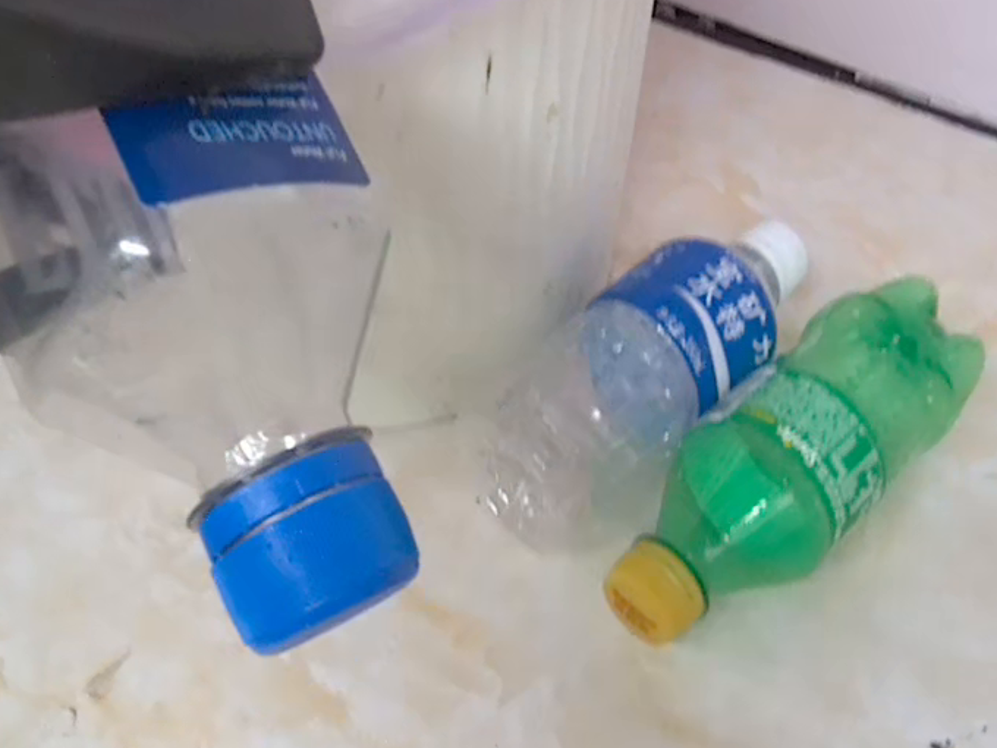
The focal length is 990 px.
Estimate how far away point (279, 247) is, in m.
0.135
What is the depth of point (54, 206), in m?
0.135
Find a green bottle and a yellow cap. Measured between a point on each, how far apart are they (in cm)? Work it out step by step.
Green bottle: pixel (786, 470), depth ~ 32.0 cm
Yellow cap: pixel (648, 585), depth ~ 32.0 cm
Difference across the image ~ 5.7 cm
Depth difference = 32.0 - 32.0 = 0.0 cm
Total distance = sqrt(difference across the image**2 + depth difference**2) = sqrt(5.7**2 + 0.0**2) = 5.7 cm
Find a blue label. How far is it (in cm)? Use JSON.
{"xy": [688, 286], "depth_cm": 36.1}
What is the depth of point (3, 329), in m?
0.152
